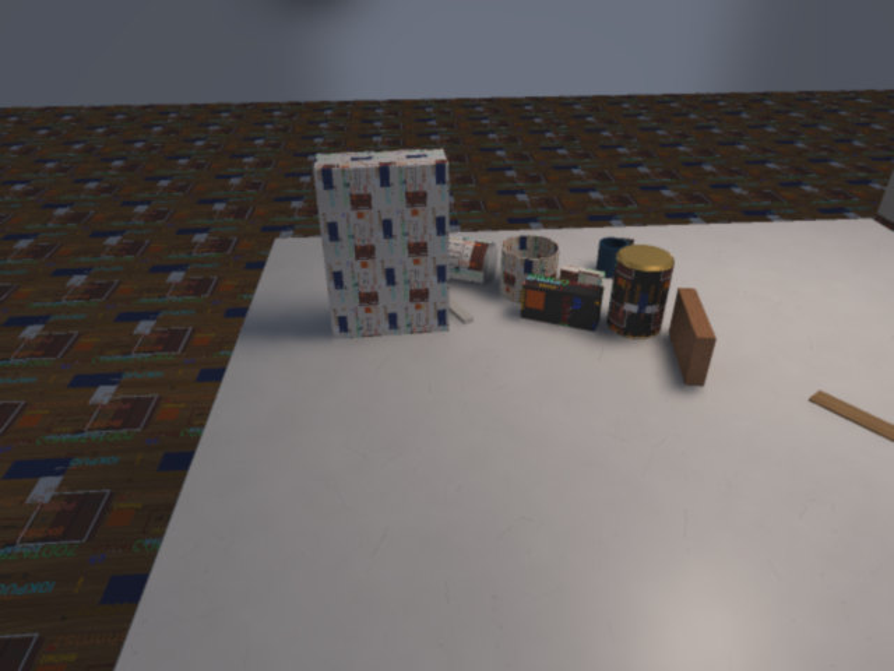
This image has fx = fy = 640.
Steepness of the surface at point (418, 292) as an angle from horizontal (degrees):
90 deg
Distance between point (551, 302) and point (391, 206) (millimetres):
262 millimeters
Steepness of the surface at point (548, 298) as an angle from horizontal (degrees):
90 deg
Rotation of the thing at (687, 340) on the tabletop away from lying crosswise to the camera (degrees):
83 deg
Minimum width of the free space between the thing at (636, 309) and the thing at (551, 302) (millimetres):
10 millimeters
